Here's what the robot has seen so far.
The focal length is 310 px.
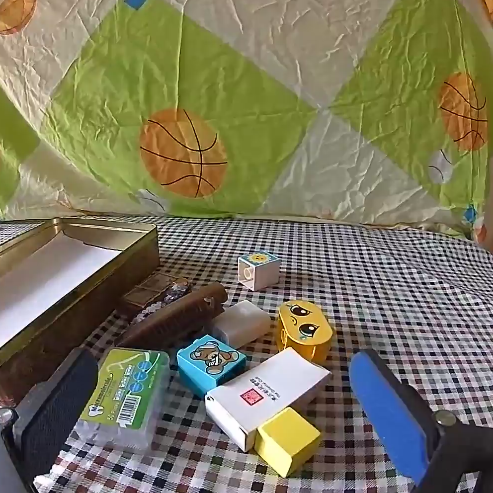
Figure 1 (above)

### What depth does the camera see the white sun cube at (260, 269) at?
13.2in

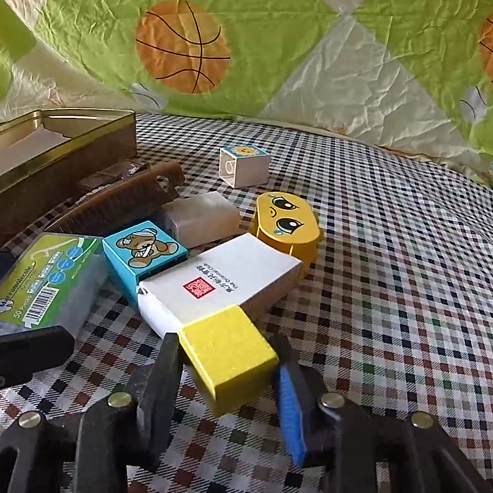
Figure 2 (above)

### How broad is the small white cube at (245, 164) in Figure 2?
1.9in

